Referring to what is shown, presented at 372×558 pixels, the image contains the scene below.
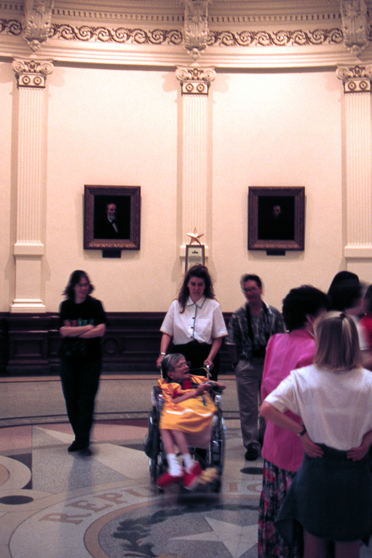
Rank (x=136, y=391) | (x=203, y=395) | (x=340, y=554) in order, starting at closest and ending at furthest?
(x=340, y=554)
(x=203, y=395)
(x=136, y=391)

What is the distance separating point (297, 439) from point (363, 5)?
1005cm

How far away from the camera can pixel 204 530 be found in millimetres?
4031

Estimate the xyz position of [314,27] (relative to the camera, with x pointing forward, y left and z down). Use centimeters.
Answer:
(1153, -231, -454)

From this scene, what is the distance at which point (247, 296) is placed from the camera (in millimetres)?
6004

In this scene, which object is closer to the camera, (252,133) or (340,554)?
(340,554)

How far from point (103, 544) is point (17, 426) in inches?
140

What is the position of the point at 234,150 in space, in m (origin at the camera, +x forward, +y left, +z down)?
(11.56, -0.88, -2.34)

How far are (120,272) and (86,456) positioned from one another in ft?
19.2

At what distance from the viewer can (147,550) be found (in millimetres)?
3713

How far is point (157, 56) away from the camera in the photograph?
1153 cm

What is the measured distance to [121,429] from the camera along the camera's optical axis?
23.1ft

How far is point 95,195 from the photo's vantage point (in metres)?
11.4

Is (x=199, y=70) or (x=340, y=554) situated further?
(x=199, y=70)

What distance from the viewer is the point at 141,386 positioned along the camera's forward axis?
10.0 m

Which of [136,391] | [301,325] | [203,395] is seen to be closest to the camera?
[301,325]

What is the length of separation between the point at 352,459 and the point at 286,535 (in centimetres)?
47

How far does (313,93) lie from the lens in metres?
11.6

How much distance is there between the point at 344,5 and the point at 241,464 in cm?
878

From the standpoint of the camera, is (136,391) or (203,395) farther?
(136,391)

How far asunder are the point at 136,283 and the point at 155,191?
170cm

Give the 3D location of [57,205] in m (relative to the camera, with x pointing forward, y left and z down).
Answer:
(11.32, 2.28, -1.30)

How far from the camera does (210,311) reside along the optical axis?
227 inches
